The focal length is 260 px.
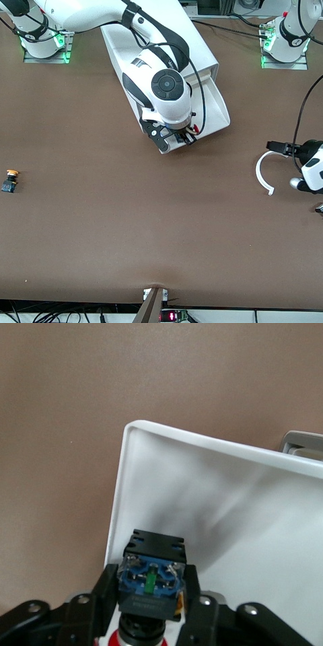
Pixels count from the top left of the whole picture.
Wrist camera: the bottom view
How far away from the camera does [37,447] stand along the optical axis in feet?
0.970

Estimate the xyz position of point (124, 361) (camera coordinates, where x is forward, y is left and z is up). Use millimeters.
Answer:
(266, 37, 126)

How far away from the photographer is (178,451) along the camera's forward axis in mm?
161

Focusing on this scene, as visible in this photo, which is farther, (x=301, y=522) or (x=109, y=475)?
(x=109, y=475)

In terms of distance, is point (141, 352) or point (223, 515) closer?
point (223, 515)

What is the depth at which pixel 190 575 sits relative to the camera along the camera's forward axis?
5.53 inches

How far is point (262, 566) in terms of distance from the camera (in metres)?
0.183

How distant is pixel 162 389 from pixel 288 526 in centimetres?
18.5

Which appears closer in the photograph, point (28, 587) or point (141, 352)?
point (141, 352)

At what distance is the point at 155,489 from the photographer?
0.173 meters

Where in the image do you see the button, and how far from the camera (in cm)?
(150, 582), 13.9 cm

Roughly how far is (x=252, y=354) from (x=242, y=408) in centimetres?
5.3

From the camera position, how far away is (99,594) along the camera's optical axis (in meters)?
0.126

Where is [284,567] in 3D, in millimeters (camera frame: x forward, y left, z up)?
(180, -87, -59)

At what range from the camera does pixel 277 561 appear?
179 mm

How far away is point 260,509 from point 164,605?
86mm

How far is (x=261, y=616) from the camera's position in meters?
0.102

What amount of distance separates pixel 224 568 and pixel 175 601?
64mm
